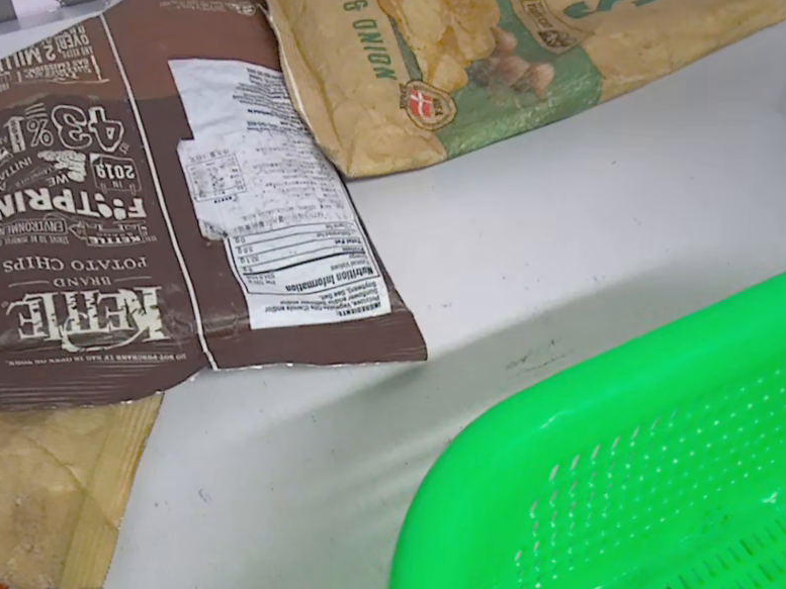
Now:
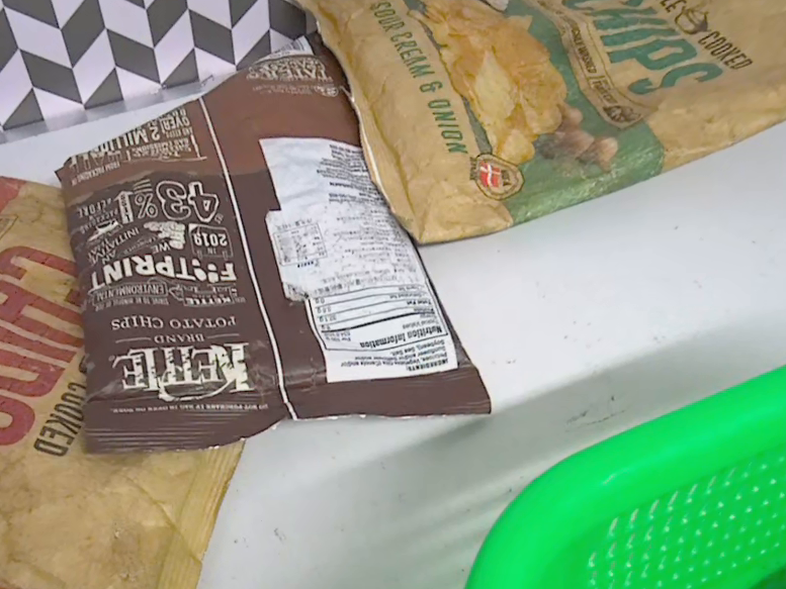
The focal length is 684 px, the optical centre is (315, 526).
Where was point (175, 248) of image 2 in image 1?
[75, 180]
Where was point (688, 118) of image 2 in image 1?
[625, 44]
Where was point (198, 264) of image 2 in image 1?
[102, 198]
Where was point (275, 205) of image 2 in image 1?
[188, 134]
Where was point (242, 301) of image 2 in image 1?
[153, 240]
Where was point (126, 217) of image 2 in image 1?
[18, 146]
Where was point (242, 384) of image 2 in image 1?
[156, 332]
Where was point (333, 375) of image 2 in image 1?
[256, 321]
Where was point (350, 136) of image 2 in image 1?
[269, 59]
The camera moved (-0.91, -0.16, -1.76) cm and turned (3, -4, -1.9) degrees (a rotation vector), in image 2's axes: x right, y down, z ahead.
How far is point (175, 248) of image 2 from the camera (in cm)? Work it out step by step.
Same point in image 1: (75, 180)
Lens distortion: small, but non-square pixels can throw off triangulation
Estimated depth ≈ 29.4 cm
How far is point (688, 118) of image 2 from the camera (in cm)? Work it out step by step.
Same point in image 1: (625, 44)
Lens distortion: small, but non-square pixels can throw off triangulation
Estimated depth ≈ 34.3 cm
